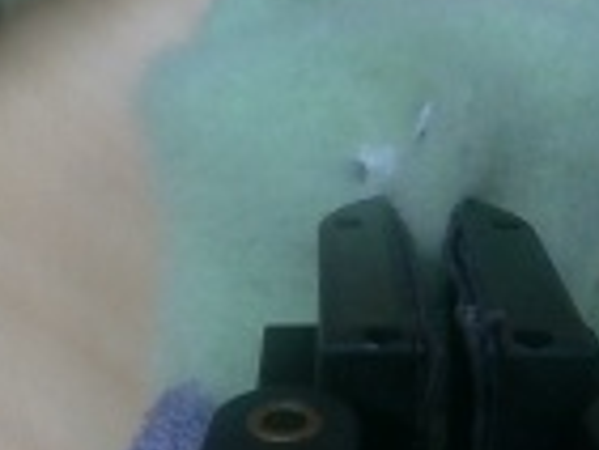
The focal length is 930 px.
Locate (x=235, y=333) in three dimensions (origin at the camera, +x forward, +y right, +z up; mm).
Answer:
(101, -7, -12)

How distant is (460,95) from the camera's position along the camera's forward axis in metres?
0.09

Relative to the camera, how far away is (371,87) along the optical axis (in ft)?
0.32

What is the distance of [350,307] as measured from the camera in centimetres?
7.3

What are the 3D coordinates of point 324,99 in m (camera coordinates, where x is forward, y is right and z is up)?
(0.098, 0.003, 0.013)

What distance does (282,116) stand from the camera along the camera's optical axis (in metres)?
0.10

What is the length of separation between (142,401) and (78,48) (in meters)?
0.07

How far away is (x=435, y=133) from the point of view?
93 millimetres

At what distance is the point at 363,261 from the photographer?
80 mm

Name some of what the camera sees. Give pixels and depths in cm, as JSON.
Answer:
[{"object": "green mitten", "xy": [392, 129], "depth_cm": 9.4}]

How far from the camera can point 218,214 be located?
10.2 cm

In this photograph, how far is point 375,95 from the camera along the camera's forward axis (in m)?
0.10

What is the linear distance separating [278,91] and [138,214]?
6.7cm
